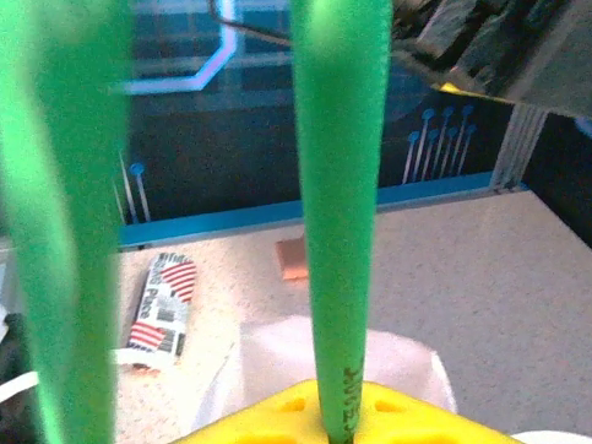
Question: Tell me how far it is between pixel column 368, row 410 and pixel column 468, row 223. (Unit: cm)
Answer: ~72.4 centimeters

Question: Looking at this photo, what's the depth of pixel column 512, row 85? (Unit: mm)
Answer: Pixel column 512, row 85 sits about 160 millimeters away.

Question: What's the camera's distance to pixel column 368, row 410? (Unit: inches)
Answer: Looks like 3.0 inches.

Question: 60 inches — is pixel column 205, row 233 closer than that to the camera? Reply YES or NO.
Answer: YES

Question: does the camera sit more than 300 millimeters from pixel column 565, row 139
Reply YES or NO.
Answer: YES

